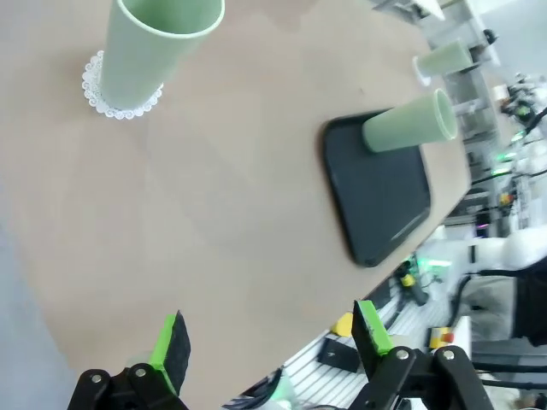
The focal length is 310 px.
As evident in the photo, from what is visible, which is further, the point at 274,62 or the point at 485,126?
the point at 485,126

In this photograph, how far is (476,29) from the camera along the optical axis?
8.560ft

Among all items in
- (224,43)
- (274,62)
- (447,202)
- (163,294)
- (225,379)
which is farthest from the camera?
(447,202)

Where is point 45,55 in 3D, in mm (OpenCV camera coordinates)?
(-251, -169, 242)

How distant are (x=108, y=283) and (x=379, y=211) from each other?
1.545 feet

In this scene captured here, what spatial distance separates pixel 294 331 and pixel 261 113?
31.4cm

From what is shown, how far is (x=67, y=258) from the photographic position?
0.837 ft

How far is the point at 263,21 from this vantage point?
1.424 ft

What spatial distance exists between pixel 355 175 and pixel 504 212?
7.524ft

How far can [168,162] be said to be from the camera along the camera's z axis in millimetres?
331

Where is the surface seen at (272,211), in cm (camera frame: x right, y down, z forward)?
(-0.3, 0.3, 41.4)

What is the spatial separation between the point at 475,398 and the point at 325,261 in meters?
0.402

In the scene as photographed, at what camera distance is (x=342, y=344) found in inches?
26.49

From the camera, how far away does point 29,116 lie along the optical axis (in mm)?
235

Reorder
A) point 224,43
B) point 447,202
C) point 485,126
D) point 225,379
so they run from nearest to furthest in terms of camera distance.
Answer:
point 225,379 < point 224,43 < point 447,202 < point 485,126

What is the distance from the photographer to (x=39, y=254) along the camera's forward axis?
23.6 cm

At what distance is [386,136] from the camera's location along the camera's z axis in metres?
0.519

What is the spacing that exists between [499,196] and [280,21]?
2.409 m

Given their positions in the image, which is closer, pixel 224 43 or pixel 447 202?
pixel 224 43

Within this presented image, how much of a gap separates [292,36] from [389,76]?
30.7 centimetres

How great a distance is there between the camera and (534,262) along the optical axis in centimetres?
69.3

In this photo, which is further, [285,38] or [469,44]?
[469,44]

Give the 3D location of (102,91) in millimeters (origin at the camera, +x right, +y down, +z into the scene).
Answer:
(-179, -122, 273)
